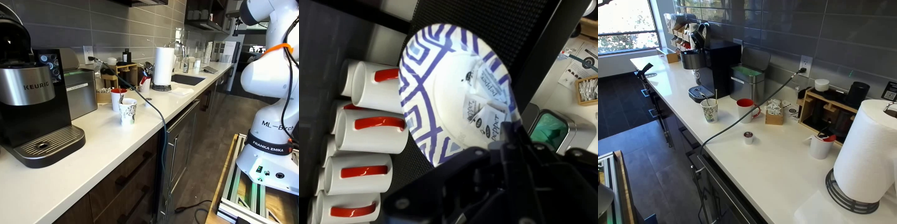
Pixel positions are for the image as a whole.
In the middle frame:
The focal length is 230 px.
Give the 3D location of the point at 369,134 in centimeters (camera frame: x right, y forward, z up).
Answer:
(-13.9, 42.0, -4.1)

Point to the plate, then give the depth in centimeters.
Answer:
(445, 87), 21.1 centimeters

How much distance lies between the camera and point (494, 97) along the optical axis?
17.4 centimetres

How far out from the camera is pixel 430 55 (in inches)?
7.82

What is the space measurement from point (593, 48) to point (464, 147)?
816mm

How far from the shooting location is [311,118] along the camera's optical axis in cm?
54.3

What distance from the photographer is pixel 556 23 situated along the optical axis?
23.4cm

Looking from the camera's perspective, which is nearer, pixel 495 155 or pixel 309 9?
pixel 495 155

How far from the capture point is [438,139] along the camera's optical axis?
8.83 inches

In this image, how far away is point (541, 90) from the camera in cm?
89.8

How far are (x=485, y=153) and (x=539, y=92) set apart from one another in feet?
2.82

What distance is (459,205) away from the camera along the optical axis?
109 millimetres

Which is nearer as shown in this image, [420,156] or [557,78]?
[420,156]

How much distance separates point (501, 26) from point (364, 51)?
1.083 feet

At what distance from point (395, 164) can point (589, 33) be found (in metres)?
0.77

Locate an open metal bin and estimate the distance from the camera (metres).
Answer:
(576, 131), 0.655 metres

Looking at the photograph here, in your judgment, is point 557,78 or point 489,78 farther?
point 557,78

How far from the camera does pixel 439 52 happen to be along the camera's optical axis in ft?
0.63

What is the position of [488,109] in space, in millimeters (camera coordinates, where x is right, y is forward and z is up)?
(33, 185, 2)
